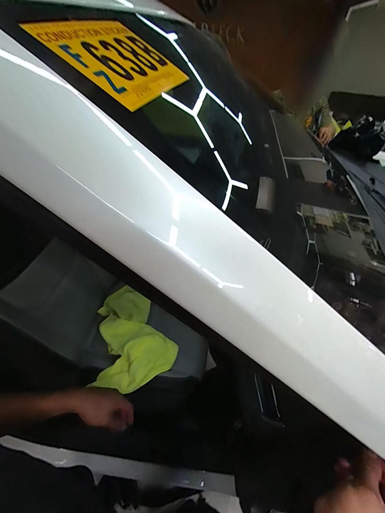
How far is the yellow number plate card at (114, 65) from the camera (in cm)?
20.2
